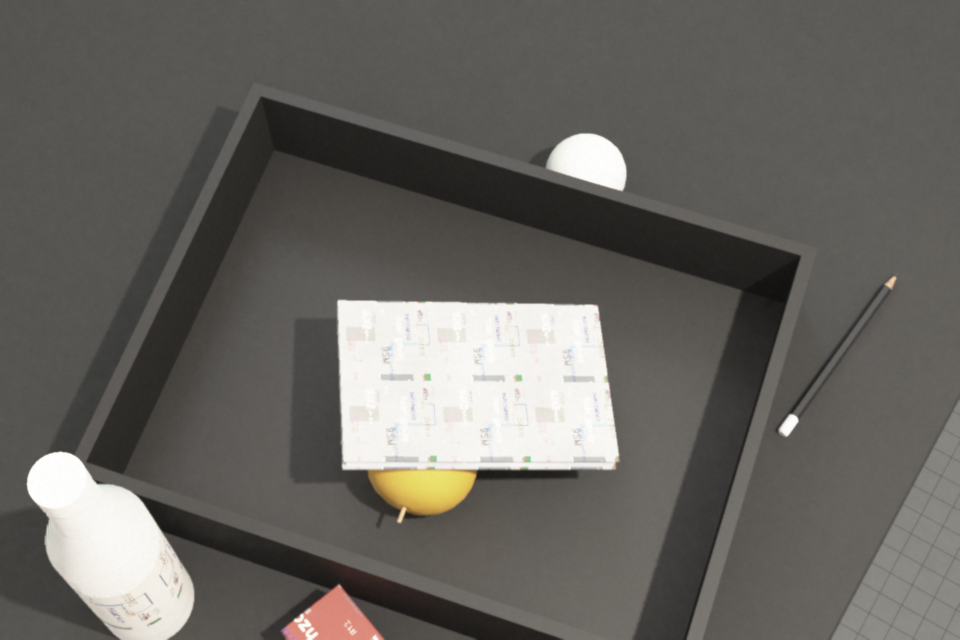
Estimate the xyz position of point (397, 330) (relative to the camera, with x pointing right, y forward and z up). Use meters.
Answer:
(-0.053, 1.033, -0.007)

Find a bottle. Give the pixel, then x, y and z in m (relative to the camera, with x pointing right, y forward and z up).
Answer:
[111, 551], at (-0.203, 0.887, -0.127)

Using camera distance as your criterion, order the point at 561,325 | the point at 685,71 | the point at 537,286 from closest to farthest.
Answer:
the point at 561,325
the point at 537,286
the point at 685,71

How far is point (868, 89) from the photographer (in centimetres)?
119.5

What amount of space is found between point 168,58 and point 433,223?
0.814 feet

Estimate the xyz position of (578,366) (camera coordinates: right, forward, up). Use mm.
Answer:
(63, 1039, -30)

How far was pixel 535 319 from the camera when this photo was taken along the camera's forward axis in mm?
1054

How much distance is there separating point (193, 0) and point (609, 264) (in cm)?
38.7

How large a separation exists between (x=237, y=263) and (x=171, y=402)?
11.2 cm

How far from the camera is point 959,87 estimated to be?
1.19m

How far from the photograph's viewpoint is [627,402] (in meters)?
1.09

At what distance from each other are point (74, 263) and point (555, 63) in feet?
1.25

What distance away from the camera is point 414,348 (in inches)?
40.45

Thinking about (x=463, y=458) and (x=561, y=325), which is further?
(x=561, y=325)

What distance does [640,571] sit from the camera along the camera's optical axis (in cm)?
104.0

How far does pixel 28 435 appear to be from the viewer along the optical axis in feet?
3.57

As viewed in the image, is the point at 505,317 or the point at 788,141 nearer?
the point at 505,317

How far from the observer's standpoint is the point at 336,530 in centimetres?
105.4
